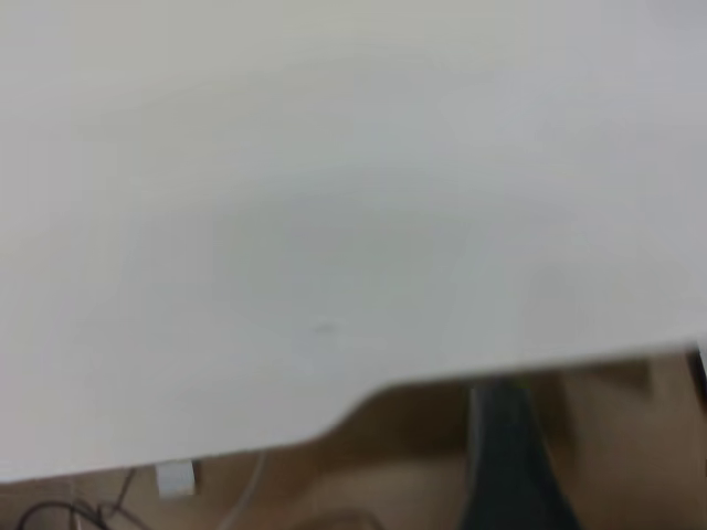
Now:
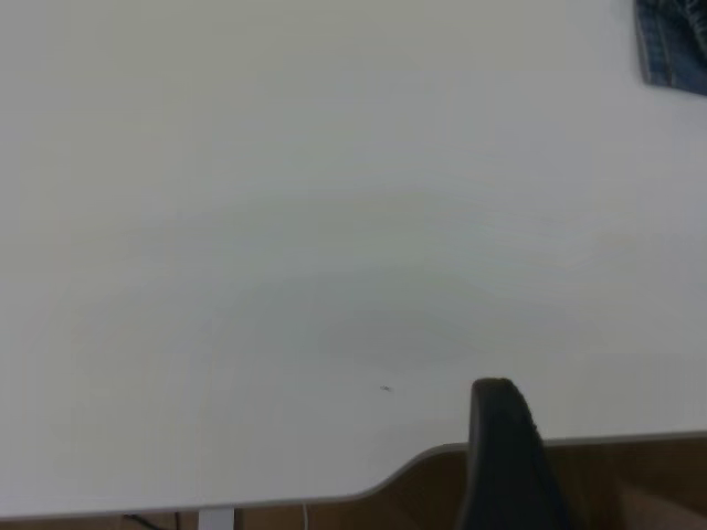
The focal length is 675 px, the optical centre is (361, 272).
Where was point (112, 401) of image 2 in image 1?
[25, 364]
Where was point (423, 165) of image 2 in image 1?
[348, 76]
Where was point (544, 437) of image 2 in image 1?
[484, 367]
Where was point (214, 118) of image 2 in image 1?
[106, 29]
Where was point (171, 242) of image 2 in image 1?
[71, 180]
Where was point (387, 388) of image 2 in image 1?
[323, 328]
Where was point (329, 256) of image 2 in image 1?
[251, 187]
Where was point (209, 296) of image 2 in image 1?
[121, 240]
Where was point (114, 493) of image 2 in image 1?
[39, 461]
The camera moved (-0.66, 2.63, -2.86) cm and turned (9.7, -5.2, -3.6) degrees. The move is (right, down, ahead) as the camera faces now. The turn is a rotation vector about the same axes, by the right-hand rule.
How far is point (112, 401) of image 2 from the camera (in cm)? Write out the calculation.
Same point in image 1: (25, 364)
Lens distortion: small
Without the rotation = (25, 364) rotated by (-9.7, 5.2, 3.6) degrees = (80, 458)
Shift in y = 458 - 401 = 57 px
Pixels from centre = 458 - 272 = 186 px
Depth = (focal length * move down - pixels from centre * move ahead) / shift = (675 * 2.63 - 186 * (-2.86)) / 57 = (1775.25 - (-531.96)) / 57 = 2307.21 / 57 = 40.5 cm
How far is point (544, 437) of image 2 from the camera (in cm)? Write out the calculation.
Same point in image 1: (484, 367)
Lens distortion: small
Without the rotation = (484, 367) rotated by (-9.7, 5.2, 3.6) degrees = (545, 501)
Shift in y = 501 - 437 = 64 px
Pixels from centre = 501 - 272 = 229 px
Depth = (focal length * move down - pixels from centre * move ahead) / shift = (675 * 2.63 - 229 * (-2.86)) / 64 = (1775.25 - (-654.94)) / 64 = 2430.19 / 64 = 38.0 cm
